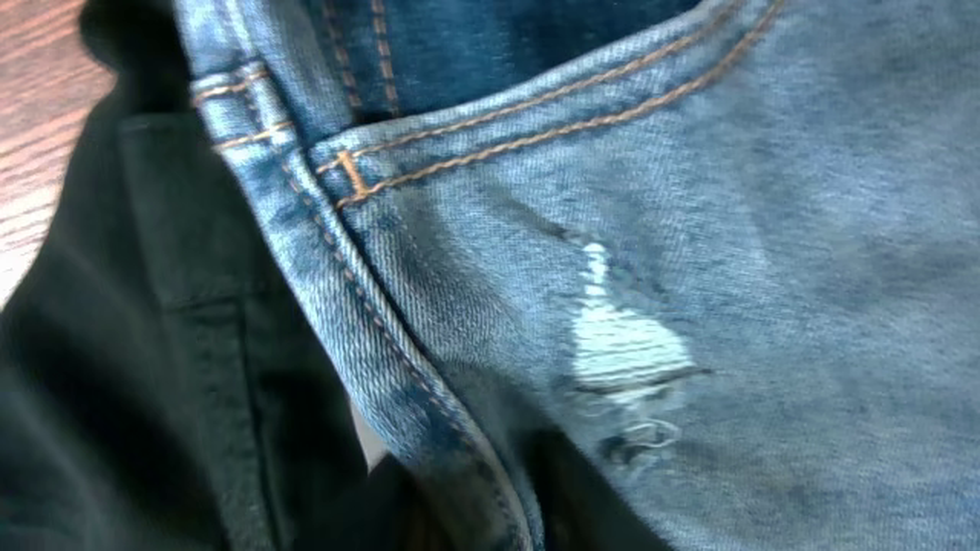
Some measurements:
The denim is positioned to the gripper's right.
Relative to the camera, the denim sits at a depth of 8.1 cm.
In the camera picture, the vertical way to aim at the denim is up.
